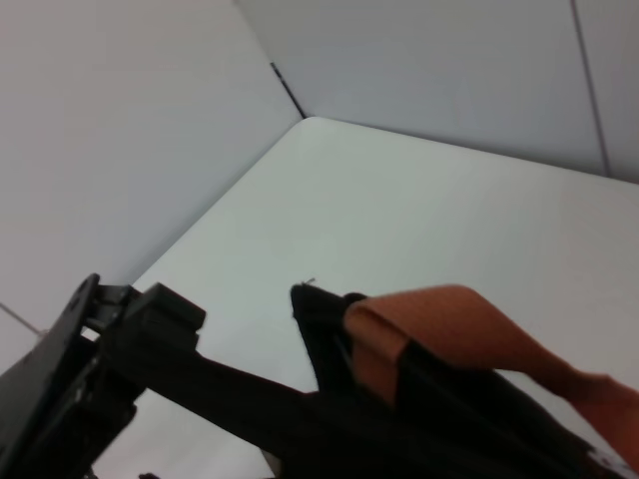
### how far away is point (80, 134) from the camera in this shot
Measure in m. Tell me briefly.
The camera sees point (80, 134) at a depth of 0.616 metres.

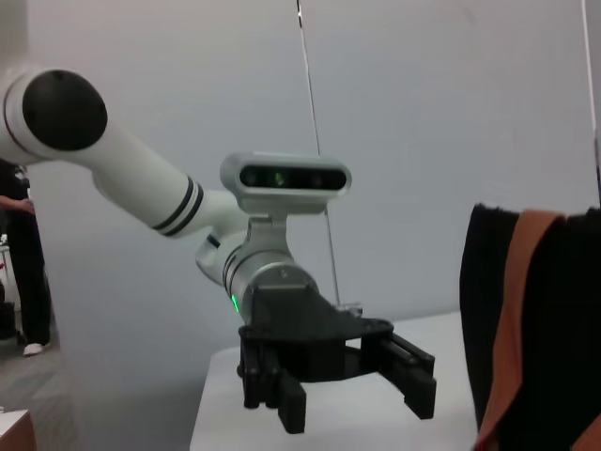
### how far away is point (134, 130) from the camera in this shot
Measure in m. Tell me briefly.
The camera sees point (134, 130) at a depth of 0.763 metres.

